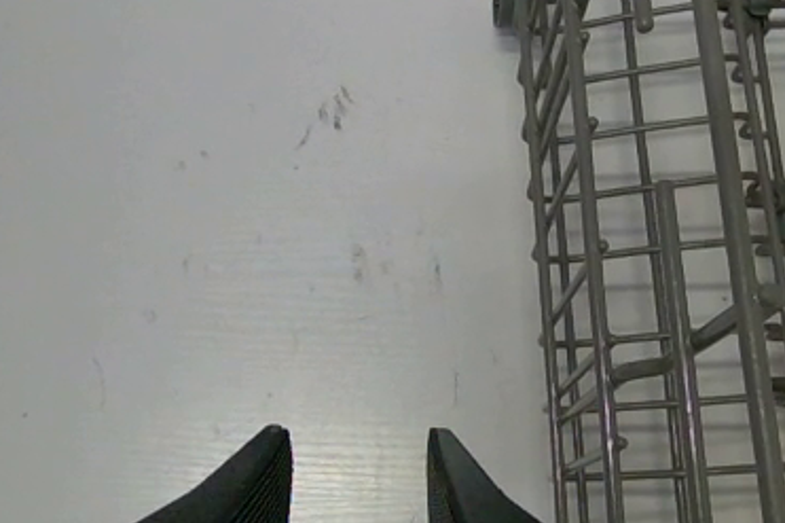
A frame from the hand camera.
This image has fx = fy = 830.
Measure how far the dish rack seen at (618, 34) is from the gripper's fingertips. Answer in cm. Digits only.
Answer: 35.5
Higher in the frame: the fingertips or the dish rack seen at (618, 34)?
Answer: the dish rack seen at (618, 34)
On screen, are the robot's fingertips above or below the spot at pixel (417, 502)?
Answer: above
